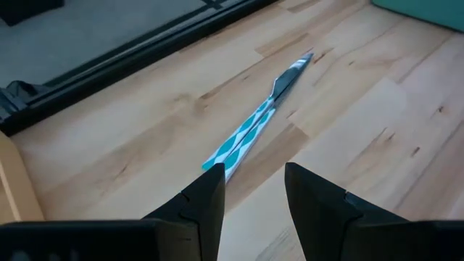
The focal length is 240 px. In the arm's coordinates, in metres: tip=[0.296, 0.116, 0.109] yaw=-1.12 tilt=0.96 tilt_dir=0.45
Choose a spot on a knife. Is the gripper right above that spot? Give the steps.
Knife: pixel (255, 120)
Spot straight below the gripper: (245, 231)
Offset right in the picture: about 0.014 m
Offset up in the picture: about 0.116 m
Picture right, in the arm's axes = (cos(yaw), sin(yaw)) = (cos(-1.12), sin(-1.12)) = (0.436, -0.900)
Picture up, in the arm's axes = (-sin(yaw), cos(yaw)) = (0.900, 0.436)
Move = offset right * picture right + offset up * picture up = 0.014 * (0.436, -0.900) + 0.116 * (0.900, 0.436) = (0.111, 0.038) m
Target = tip + move = (0.296, 0.116) + (0.111, 0.038) = (0.407, 0.154) m
Distance to move = sqrt(0.111^2 + 0.038^2) = 0.117 m
Lined up (within 0.02 m)? 0.117 >= 0.02, so no
